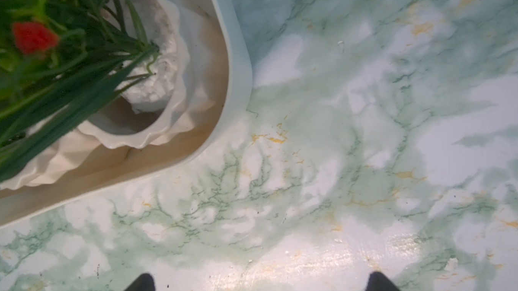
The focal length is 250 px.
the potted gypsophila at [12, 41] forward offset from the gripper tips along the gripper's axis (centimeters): 1.7
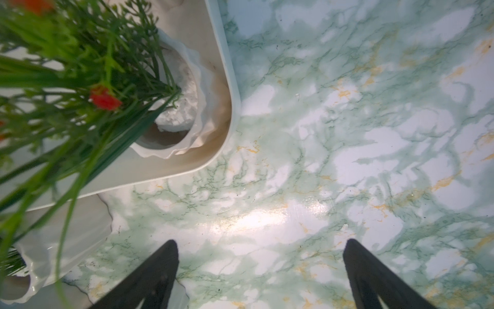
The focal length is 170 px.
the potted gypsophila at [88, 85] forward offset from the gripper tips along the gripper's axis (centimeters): 1.0
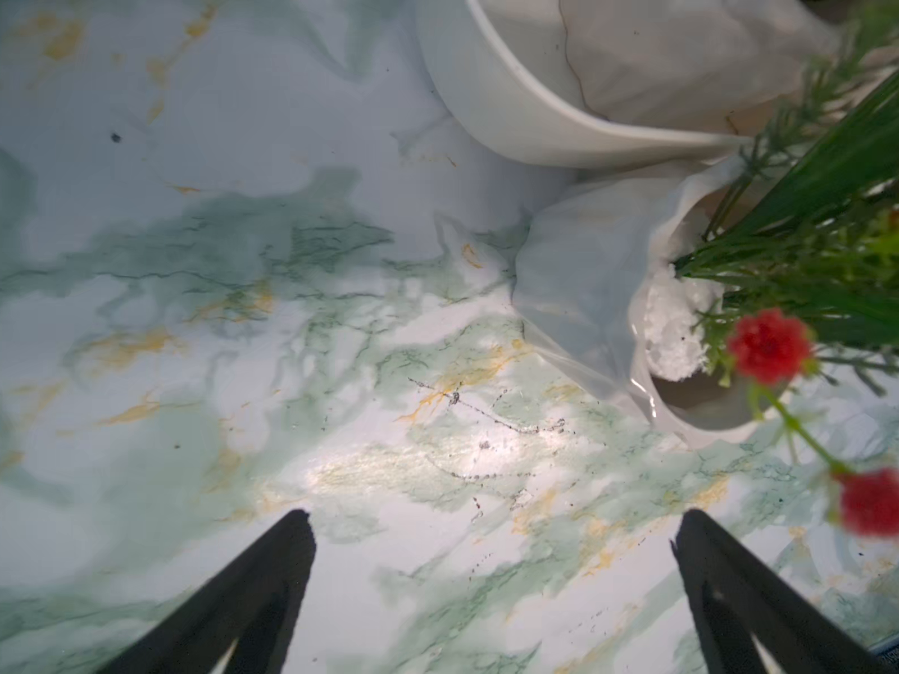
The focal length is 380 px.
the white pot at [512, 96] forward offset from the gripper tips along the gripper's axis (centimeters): 5.0
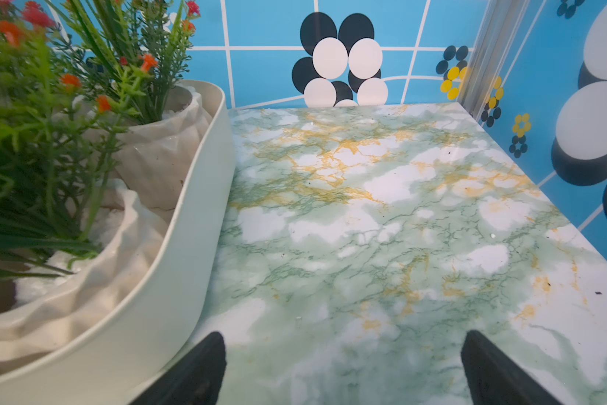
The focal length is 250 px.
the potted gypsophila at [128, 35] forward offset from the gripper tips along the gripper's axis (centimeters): 14.5
